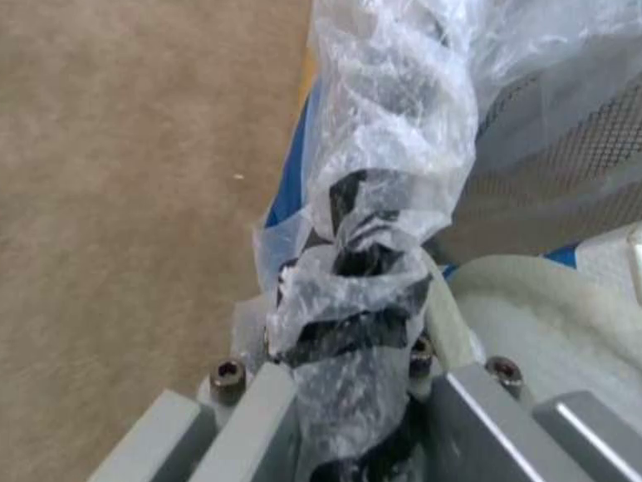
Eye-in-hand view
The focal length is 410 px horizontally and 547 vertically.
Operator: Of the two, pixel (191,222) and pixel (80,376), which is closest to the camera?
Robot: pixel (80,376)
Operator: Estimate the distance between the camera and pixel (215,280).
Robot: 15.8 inches
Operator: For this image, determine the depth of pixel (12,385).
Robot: 12.2 inches
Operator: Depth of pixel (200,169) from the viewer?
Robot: 17.7 inches
